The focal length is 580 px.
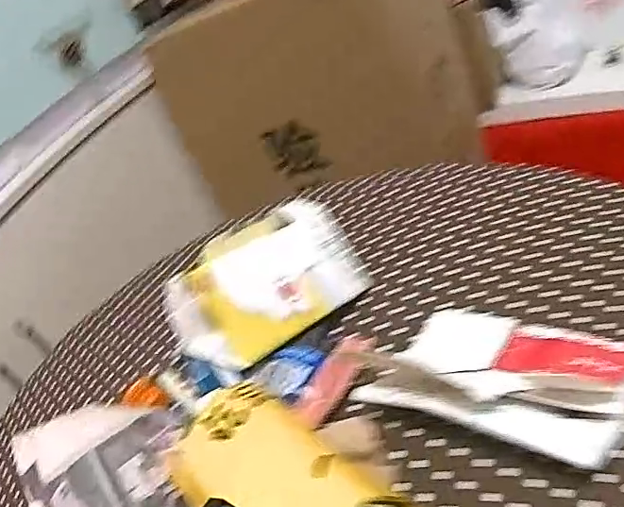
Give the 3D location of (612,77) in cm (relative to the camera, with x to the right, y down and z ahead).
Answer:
(63.5, -41.4, 113.0)

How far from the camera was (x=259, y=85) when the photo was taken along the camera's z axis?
926mm

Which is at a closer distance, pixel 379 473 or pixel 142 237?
pixel 379 473

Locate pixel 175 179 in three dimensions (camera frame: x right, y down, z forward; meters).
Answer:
(-0.260, -0.140, 1.068)

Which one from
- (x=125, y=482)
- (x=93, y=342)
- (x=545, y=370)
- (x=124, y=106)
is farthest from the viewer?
(x=124, y=106)

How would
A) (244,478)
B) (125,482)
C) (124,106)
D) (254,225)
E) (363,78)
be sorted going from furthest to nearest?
(124,106) > (363,78) > (254,225) > (125,482) > (244,478)

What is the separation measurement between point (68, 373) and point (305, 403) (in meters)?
0.247

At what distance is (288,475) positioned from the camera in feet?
0.589

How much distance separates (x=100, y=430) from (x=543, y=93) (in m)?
1.169

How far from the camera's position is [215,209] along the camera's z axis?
1.156 meters

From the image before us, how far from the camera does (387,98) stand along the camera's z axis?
874mm

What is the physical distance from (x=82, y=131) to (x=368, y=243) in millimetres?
714

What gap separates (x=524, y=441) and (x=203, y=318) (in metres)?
0.167

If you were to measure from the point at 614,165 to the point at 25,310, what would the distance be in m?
1.144

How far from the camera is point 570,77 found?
1.189 meters

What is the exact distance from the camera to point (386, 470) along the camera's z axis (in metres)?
0.222

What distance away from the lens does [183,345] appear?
0.975ft

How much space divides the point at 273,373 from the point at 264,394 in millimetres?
42

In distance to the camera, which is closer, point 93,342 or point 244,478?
point 244,478

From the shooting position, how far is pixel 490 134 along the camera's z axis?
3.926ft

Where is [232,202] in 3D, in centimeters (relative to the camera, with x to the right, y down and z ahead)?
(-15.7, -10.0, 112.7)

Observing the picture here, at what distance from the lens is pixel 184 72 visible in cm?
96.2
